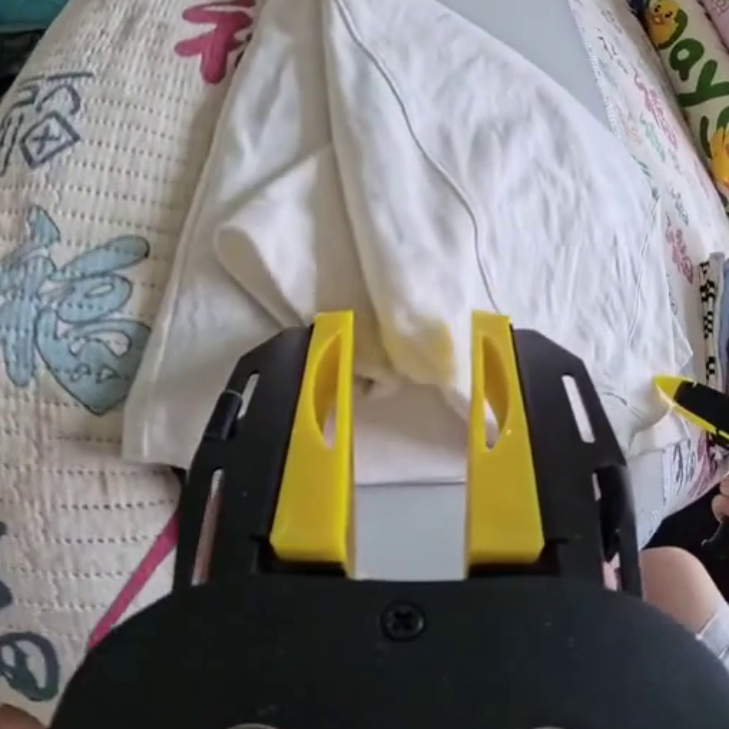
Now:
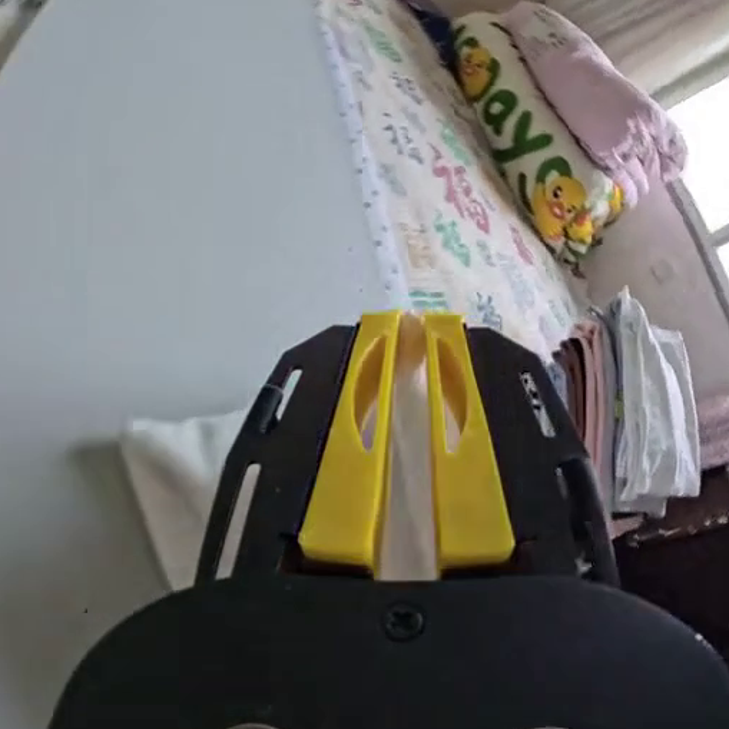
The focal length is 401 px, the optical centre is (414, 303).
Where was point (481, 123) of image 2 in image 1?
[668, 69]
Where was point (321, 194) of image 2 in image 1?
[568, 53]
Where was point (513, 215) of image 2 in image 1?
[694, 154]
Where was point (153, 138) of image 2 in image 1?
out of view
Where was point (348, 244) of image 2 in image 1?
[589, 91]
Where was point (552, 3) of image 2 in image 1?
out of view
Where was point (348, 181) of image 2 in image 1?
[583, 55]
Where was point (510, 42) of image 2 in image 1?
out of view
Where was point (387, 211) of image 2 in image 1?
[608, 90]
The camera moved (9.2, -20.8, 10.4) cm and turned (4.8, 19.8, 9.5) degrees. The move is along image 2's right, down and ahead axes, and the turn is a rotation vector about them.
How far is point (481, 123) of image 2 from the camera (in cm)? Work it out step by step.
Match in image 1: (668, 69)
Lens distortion: too large to triangulate
Depth ≈ 128.2 cm
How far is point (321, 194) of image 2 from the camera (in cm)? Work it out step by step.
Match in image 1: (568, 53)
Lens distortion: too large to triangulate
Depth ≈ 45.6 cm
